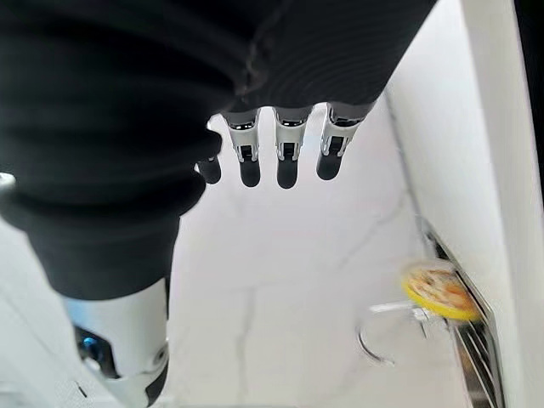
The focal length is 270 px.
depth at the spot at (520, 388):
0.432 m
which farther the spot at (272, 376) or the spot at (482, 303):
the spot at (272, 376)
farther object (the spot at (484, 147) | the spot at (454, 186)):
the spot at (454, 186)
real distance the spot at (484, 147) to the spot at (482, 303):
0.290 m
